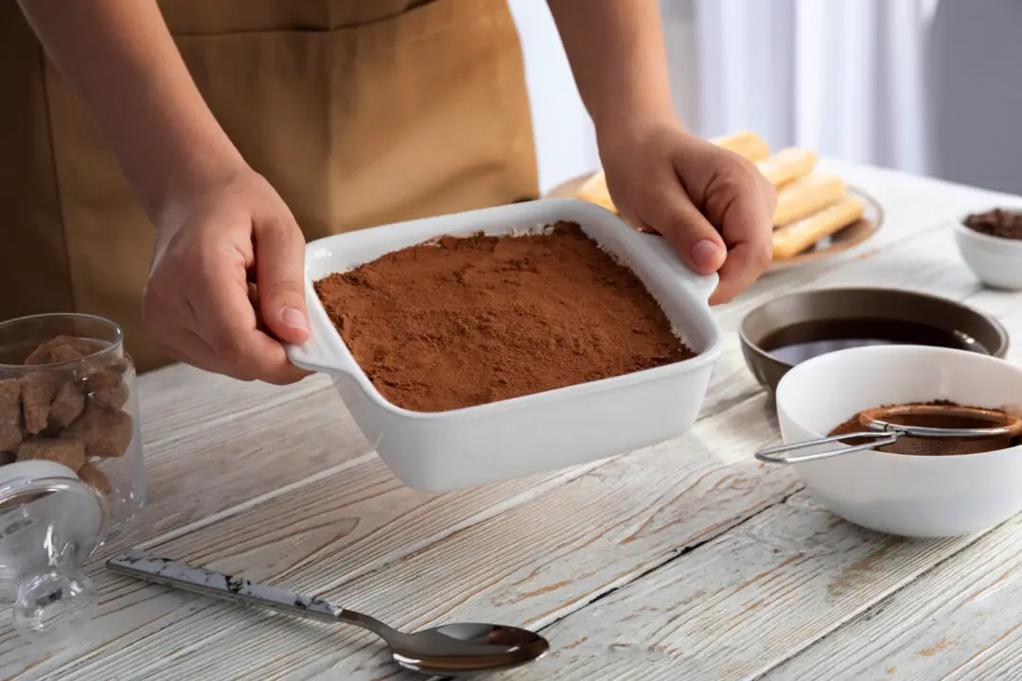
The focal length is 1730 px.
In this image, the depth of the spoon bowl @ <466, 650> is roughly 0.825 m.
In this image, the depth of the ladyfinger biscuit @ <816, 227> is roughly 1.232 m.
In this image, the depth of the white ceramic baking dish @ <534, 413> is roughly 0.837 m.
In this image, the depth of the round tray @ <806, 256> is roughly 1.195 m.
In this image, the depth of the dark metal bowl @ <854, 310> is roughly 1.072 m.
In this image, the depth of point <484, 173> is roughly 1.266 m.
